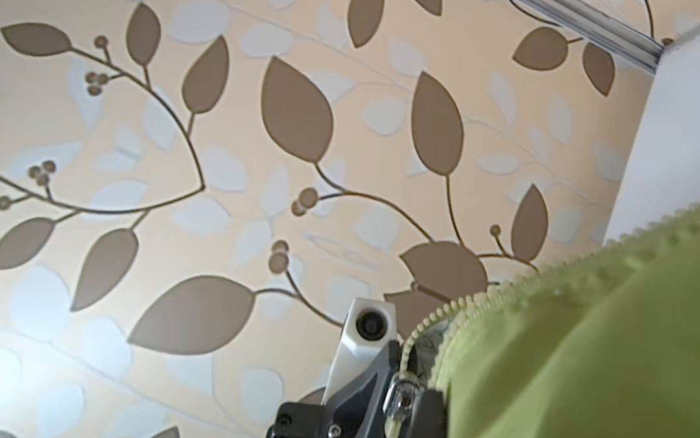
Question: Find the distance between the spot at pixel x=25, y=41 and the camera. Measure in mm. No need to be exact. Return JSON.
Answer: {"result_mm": 668}

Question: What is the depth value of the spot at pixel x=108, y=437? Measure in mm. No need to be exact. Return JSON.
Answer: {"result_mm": 657}

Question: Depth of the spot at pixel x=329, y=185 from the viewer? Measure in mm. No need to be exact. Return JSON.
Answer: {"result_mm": 648}

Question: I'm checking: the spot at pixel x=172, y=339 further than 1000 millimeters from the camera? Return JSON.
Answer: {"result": false}

